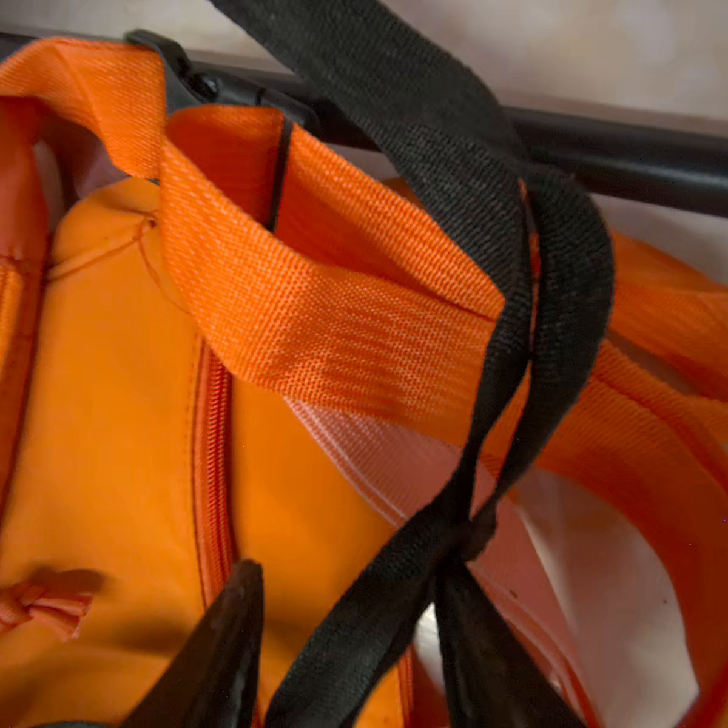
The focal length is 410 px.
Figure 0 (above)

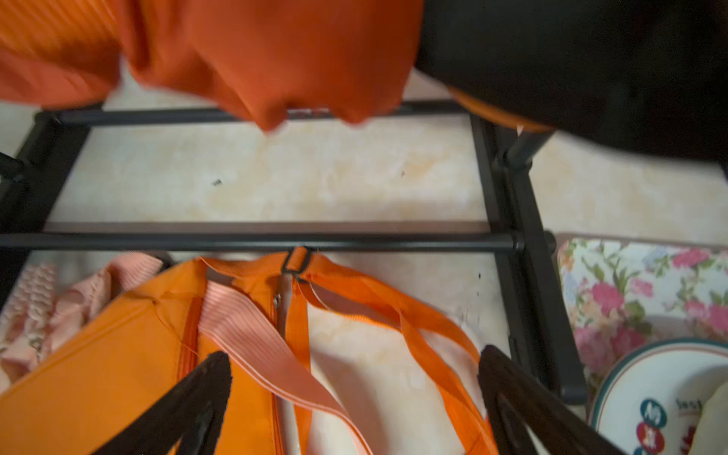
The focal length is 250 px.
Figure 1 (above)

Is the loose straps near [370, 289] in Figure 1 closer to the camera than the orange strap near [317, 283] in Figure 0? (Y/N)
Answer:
N
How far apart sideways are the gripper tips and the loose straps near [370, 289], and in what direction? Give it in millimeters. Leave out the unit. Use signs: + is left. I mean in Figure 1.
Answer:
-8
